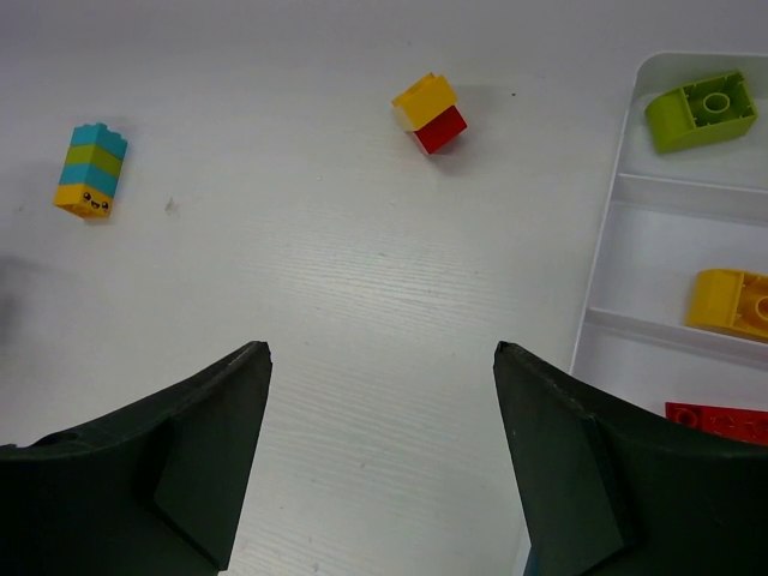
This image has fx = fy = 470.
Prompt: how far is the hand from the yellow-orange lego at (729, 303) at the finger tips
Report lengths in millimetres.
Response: 200

